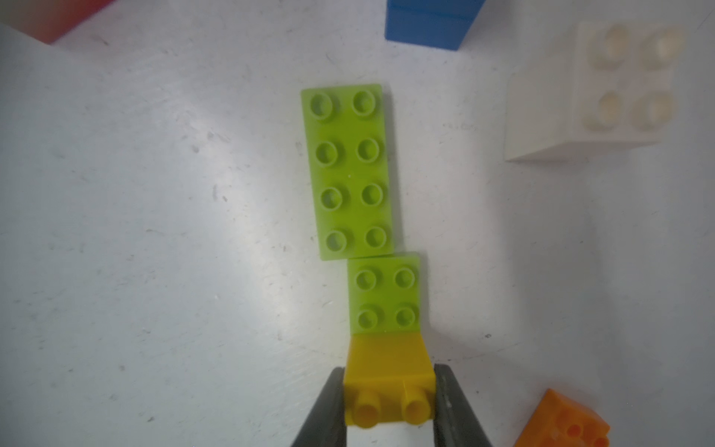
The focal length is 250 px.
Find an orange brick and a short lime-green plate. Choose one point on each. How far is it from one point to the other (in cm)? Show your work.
Orange brick: pixel (564, 424), depth ≈ 11.9 cm
Short lime-green plate: pixel (386, 294), depth ≈ 10.5 cm
Gap across the image ≈ 10.6 cm
Depth gap = 11.9 - 10.5 = 1.4 cm
Distance = √(gap across the image² + depth gap²) = √(10.6² + 1.4²) = 10.7 cm
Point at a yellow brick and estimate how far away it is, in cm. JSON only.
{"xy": [388, 381], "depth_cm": 8.3}
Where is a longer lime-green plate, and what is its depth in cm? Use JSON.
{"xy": [350, 170], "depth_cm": 9.7}
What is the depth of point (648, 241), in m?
0.118
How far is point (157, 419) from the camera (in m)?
0.115
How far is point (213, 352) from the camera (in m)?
0.112
